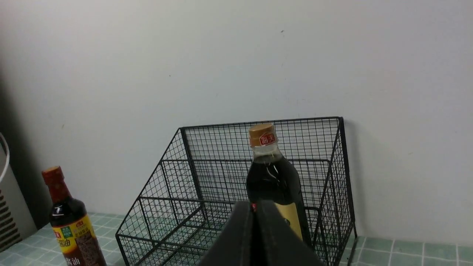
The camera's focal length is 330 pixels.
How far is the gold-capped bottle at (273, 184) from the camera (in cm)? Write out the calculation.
Actual size: about 6.8 cm
Opposite edges: (247, 190), (299, 180)
Apparent size = sqrt((299 - 247)^2 + (190 - 180)^2) = 53 px
Depth = focal length * actual size / apparent size = 330 * 6.8 / 53 = 42.3 cm
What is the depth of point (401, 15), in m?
0.50
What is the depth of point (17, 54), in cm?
98.0
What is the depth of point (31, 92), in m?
1.01
